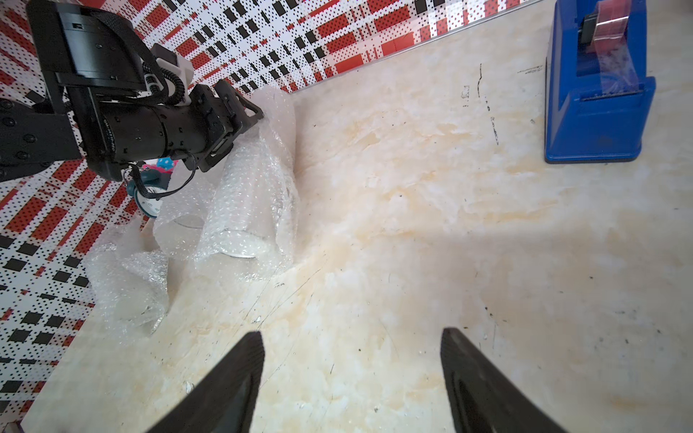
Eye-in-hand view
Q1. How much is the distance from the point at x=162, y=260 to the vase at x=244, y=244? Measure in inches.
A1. 10.0 inches

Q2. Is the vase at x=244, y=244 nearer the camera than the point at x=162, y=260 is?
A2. yep

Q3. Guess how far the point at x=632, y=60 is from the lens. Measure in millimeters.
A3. 187 millimeters

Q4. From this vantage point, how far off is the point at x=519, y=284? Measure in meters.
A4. 0.206 meters

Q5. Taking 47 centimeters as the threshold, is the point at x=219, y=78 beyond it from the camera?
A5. yep

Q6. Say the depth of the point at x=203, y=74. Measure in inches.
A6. 25.5 inches

